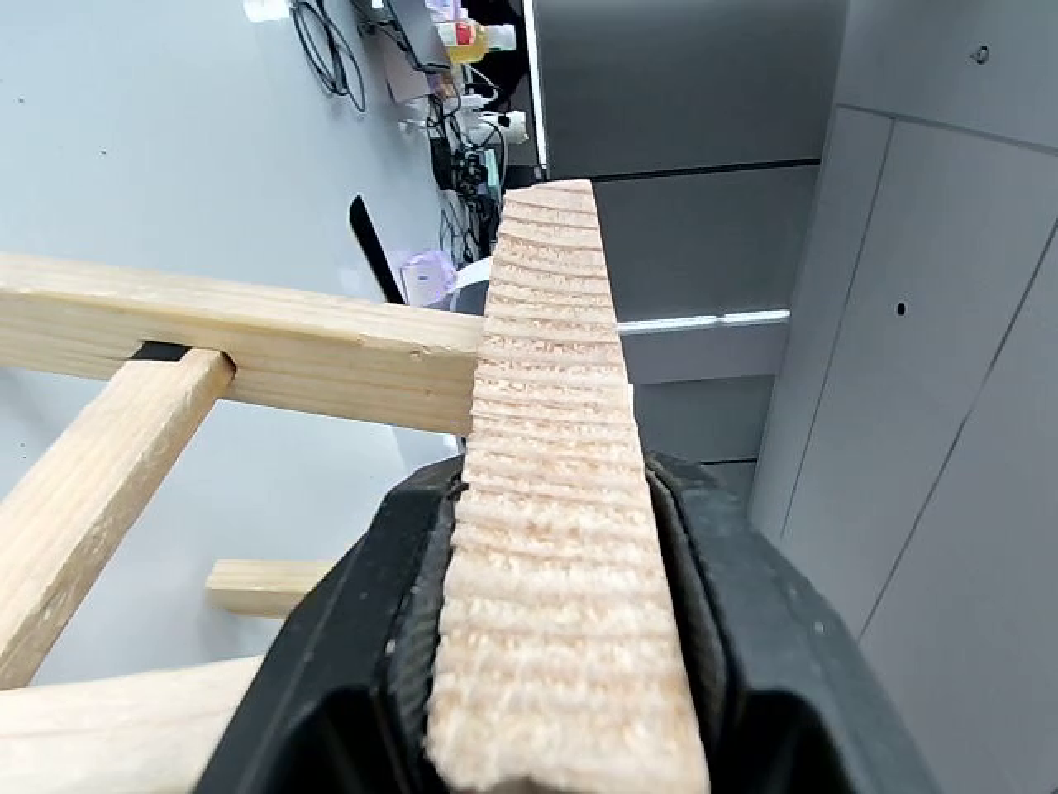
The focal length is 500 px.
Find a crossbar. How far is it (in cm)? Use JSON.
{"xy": [91, 497], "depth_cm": 10.4}
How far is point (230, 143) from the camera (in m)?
0.36
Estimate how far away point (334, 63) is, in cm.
55.1
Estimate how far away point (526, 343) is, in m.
0.10
